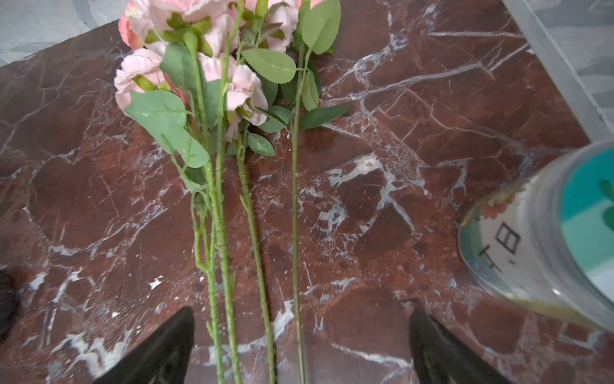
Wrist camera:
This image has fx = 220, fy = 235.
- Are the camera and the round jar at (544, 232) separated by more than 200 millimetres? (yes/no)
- No
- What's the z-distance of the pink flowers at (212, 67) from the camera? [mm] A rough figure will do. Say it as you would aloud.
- One hundred eighty-two millimetres
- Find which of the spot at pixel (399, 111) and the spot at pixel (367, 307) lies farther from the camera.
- The spot at pixel (399, 111)
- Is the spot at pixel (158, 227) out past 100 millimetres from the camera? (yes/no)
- Yes
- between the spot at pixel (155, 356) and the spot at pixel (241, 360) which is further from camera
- The spot at pixel (241, 360)
